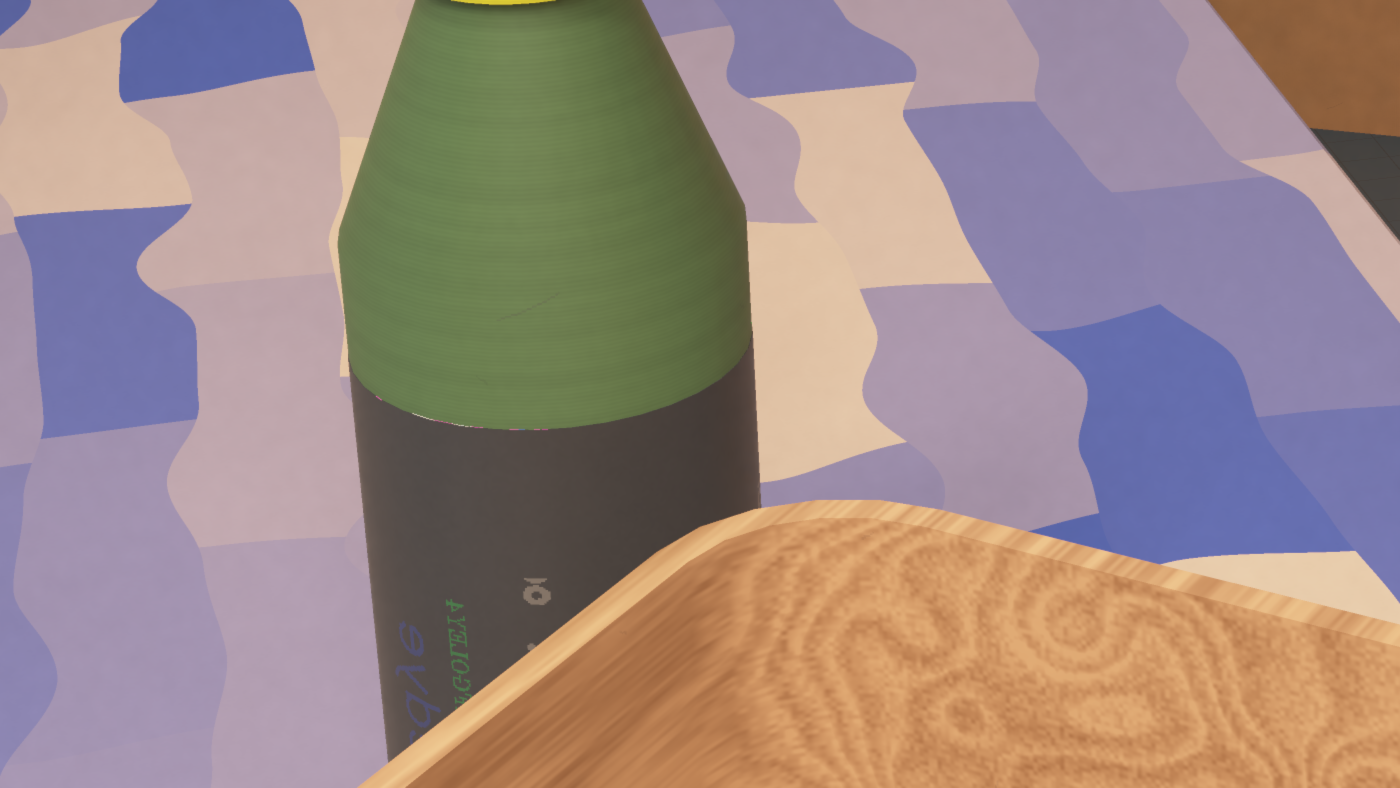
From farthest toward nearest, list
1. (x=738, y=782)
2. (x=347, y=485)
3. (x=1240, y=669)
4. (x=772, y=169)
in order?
(x=772, y=169) > (x=347, y=485) > (x=738, y=782) > (x=1240, y=669)

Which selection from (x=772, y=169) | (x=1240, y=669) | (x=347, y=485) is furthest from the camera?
(x=772, y=169)

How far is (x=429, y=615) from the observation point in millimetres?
493

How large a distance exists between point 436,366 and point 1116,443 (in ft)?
0.717

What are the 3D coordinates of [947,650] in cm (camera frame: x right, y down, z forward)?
(2.9, 3.0, 46.5)

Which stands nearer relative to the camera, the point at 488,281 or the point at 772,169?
the point at 488,281

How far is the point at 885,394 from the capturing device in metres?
0.688

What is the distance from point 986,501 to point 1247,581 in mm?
50

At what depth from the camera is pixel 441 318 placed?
18.54 inches

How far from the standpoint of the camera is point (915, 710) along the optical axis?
0.471 m

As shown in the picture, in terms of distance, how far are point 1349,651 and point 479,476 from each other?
0.110 m

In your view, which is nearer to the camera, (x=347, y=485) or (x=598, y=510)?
(x=598, y=510)

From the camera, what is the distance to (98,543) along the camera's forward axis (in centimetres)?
65.3

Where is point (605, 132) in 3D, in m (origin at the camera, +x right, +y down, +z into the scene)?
(-0.011, -0.031, 0.468)

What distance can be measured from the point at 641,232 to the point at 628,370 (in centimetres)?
1.7

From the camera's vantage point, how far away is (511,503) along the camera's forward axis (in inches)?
18.88

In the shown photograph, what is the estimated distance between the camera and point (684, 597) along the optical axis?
1.494 feet

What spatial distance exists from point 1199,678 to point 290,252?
1.124 ft

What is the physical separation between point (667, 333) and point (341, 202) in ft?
1.016

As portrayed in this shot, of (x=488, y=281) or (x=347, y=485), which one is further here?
(x=347, y=485)

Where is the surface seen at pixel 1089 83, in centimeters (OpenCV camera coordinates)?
(8.0, -6.4, 81.2)

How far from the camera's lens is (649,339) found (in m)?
0.474

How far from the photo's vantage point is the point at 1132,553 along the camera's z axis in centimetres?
63.3
